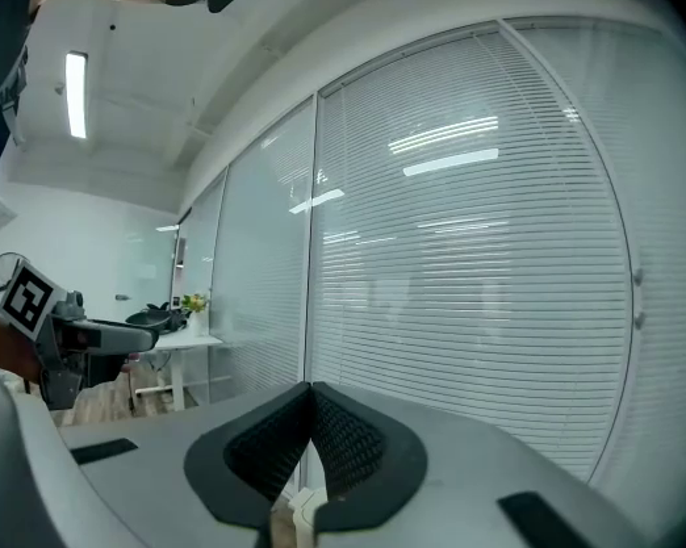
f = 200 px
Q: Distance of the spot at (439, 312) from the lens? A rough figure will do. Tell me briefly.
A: 442 mm.
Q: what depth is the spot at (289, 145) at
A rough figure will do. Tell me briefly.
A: Depth: 842 mm.
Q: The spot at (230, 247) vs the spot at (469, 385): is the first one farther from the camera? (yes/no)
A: Yes.
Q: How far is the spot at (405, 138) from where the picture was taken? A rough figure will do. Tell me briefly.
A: Somewhere near 523 mm.
